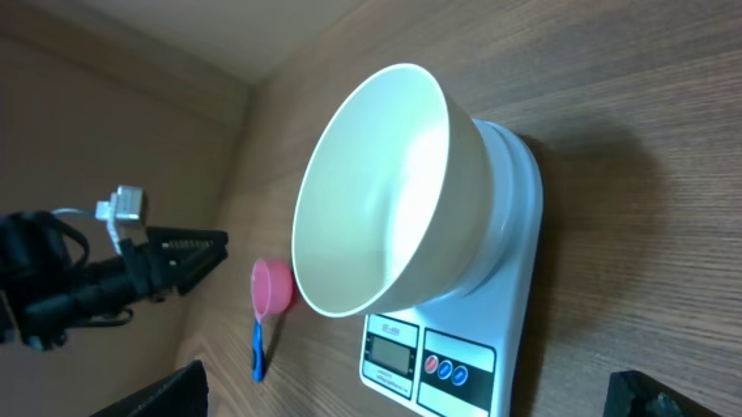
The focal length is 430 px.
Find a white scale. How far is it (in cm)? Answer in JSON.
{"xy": [439, 345], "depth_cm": 29.4}
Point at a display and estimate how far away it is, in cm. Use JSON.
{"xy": [389, 353], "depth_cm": 33.5}
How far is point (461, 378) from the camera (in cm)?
27.5
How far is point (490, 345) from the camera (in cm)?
26.1
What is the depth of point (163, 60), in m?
0.867
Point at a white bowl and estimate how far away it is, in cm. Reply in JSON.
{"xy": [393, 204], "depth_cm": 34.5}
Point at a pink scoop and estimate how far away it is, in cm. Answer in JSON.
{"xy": [271, 280], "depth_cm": 50.4}
